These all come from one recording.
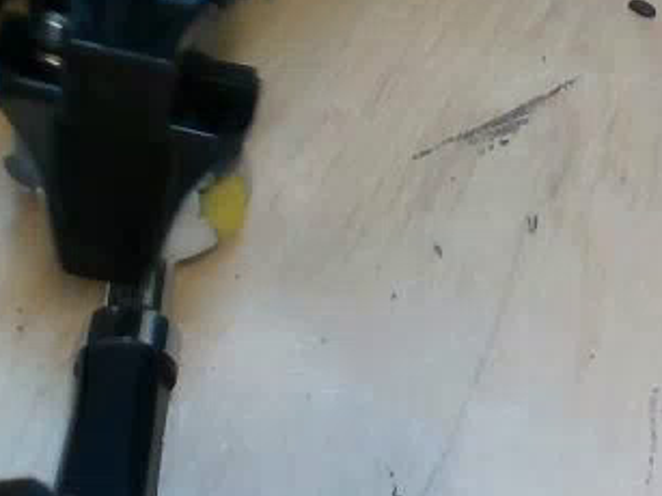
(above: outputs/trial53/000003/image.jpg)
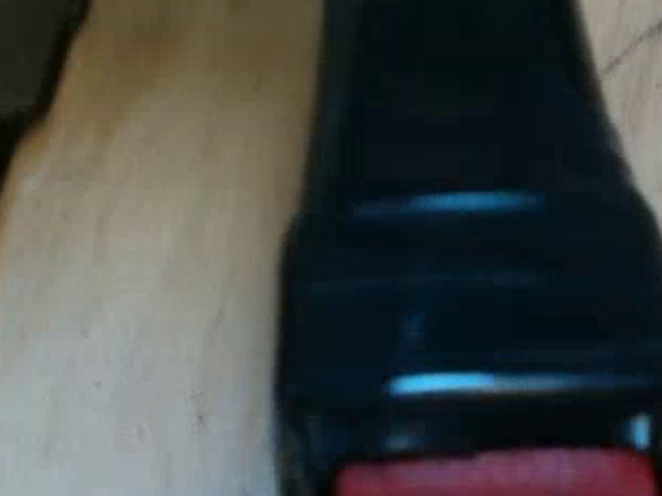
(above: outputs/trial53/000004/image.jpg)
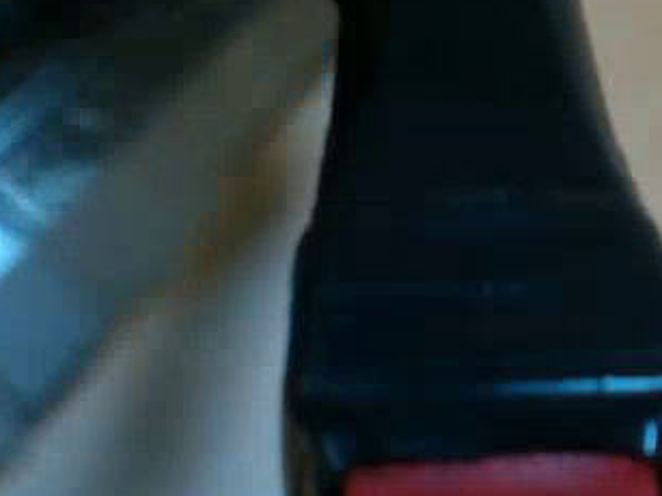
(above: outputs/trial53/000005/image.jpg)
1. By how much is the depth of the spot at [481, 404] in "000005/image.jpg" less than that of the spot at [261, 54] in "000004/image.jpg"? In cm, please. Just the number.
26.1
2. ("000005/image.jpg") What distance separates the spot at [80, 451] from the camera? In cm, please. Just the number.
26.8
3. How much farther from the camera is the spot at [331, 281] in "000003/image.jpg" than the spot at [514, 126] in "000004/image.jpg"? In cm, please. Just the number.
28.0
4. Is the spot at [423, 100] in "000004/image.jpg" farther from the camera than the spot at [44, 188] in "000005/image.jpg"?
No
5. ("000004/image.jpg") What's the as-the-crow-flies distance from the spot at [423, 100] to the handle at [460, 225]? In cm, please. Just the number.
1.5
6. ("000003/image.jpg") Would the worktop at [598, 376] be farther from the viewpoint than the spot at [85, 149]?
Yes
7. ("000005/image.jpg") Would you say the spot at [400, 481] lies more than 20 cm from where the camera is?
No
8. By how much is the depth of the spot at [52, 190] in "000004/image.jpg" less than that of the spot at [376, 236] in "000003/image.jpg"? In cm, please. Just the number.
5.8
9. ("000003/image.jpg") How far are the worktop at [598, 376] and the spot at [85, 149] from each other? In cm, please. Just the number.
15.8
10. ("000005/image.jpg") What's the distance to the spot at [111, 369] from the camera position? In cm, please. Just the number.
27.7
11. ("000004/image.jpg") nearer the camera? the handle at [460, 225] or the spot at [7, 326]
handle at [460, 225]
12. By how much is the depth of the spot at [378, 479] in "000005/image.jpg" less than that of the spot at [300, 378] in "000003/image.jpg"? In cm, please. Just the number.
28.3
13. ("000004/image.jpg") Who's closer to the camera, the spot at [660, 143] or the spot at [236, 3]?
spot at [660, 143]
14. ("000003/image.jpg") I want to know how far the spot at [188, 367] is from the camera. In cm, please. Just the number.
36.1
